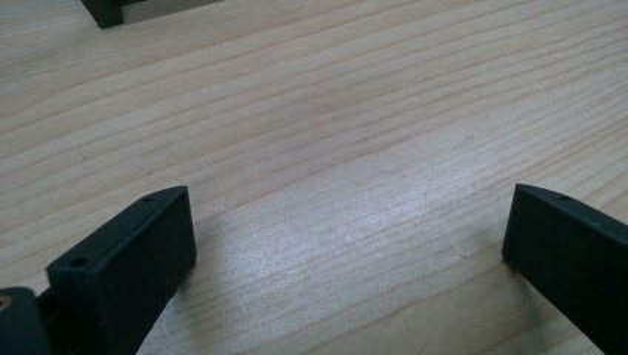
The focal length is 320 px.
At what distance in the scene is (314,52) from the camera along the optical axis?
0.135m

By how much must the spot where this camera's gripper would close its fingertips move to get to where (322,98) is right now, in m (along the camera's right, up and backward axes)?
(-0.007, 0.038, -0.011)

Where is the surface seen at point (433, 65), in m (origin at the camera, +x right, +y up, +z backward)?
(0.049, 0.046, -0.132)

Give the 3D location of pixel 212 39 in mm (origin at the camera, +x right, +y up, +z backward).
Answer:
(-44, 60, -139)

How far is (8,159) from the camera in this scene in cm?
11.5

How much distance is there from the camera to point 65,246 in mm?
101

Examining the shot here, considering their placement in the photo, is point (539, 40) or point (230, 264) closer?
point (230, 264)

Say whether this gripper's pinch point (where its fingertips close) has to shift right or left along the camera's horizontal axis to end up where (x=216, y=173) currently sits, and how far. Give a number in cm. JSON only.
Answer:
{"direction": "left", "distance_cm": 4.3}

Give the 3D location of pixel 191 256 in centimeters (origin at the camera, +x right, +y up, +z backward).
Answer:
(-3.5, -2.2, -9.1)

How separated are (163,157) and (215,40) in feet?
0.193

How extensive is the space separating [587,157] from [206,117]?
0.455ft

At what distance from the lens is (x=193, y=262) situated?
0.096 m

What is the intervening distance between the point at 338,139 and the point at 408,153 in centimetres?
2.5

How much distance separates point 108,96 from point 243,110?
0.179 feet

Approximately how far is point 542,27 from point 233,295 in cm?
16.7

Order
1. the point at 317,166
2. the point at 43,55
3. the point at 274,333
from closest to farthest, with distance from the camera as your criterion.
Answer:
the point at 274,333
the point at 317,166
the point at 43,55

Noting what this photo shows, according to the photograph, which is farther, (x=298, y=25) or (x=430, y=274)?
(x=298, y=25)

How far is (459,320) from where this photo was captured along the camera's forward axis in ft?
0.298

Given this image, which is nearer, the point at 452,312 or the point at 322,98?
the point at 452,312

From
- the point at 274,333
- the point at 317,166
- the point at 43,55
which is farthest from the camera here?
the point at 43,55

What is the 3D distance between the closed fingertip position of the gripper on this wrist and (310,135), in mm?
26

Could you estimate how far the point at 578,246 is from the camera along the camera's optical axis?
0.205 feet

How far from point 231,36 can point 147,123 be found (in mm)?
53

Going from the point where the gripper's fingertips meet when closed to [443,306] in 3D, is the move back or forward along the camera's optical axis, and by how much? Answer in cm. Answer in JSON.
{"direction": "back", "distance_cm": 2.1}

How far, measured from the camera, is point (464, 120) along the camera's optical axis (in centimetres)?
12.0

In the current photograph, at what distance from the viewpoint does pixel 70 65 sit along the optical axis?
0.133m

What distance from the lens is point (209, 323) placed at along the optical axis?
0.300ft
